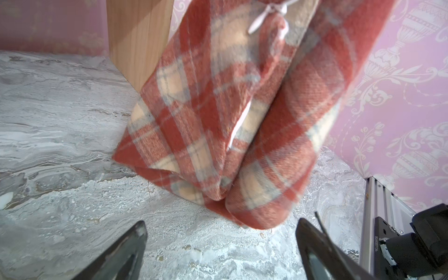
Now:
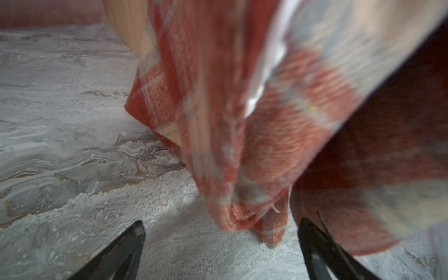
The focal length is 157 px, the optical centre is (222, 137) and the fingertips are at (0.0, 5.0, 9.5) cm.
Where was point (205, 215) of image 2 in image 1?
[180, 200]
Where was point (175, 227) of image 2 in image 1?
[159, 206]
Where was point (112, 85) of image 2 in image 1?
[113, 106]
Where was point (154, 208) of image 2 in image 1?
[144, 193]
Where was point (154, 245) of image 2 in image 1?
[144, 216]
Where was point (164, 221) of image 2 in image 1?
[151, 201]
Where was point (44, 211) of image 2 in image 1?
[64, 189]
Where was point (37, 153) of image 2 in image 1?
[56, 150]
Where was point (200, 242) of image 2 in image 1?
[175, 216]
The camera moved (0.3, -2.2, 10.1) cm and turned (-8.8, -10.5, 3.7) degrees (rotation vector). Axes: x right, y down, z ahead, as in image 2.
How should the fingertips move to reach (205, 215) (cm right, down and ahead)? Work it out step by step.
Match in image 1: (180, 200)
Lens distortion: small
Without the rotation = (180, 200) rotated by (8.8, 10.5, -3.7) degrees = (214, 174)
Disparity in y = 174 - 215 = -41 px
Pixels from centre = 174 - 137 = 37 px
Depth = (focal length * move down - pixels from centre * move ahead) / disparity = (157 * (-2.2) - 37 * 10.1) / (-41) = (-345.4 - 373.7) / (-41) = -719.1 / (-41) = 17.5 cm
Right of the camera ~ -1.8 cm
Down from the camera ~ 8.2 cm
Offset = (right, down, depth) - fingertips = (-1.8, 8.2, 17.5) - (0.0, 5.0, 9.5) = (-1.8, 3.2, 8.0) cm
Between the fingers? no
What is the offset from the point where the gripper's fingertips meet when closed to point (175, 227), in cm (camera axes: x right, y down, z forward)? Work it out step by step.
Match in image 1: (159, 206)
Lens distortion: small
Without the rotation = (159, 206) rotated by (8.8, 10.5, -3.7) degrees = (196, 179)
Disparity in y = 179 - 227 = -48 px
Pixels from centre = 179 - 137 = 42 px
Depth = (focal length * move down - pixels from centre * move ahead) / disparity = (157 * (-2.2) - 42 * 10.1) / (-48) = (-345.4 - 424.2) / (-48) = -769.6 / (-48) = 16.0 cm
Right of the camera ~ -4.7 cm
Down from the camera ~ 8.6 cm
Offset = (right, down, depth) - fingertips = (-4.7, 8.6, 16.0) - (0.0, 5.0, 9.5) = (-4.7, 3.6, 6.5) cm
Between the fingers? no
